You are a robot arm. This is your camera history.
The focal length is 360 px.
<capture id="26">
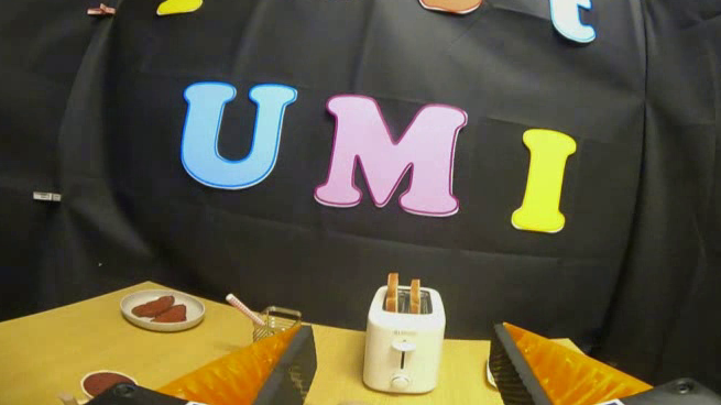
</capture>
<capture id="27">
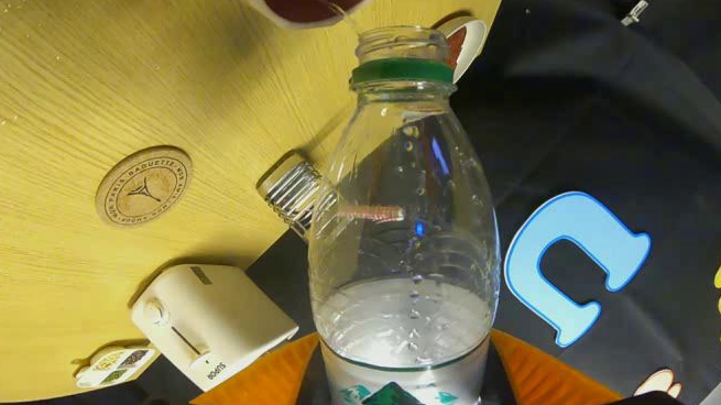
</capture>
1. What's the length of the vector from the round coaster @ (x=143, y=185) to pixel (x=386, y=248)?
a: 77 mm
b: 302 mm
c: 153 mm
b
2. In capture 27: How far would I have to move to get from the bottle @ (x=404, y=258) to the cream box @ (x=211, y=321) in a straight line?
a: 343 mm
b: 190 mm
a
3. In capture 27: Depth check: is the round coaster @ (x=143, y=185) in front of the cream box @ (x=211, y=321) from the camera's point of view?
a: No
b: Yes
b
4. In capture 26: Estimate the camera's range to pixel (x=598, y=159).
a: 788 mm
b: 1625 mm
a
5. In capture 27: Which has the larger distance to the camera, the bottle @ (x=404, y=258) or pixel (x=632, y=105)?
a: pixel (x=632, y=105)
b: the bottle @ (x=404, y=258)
a
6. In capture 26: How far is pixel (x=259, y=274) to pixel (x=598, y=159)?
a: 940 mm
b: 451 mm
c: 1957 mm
a
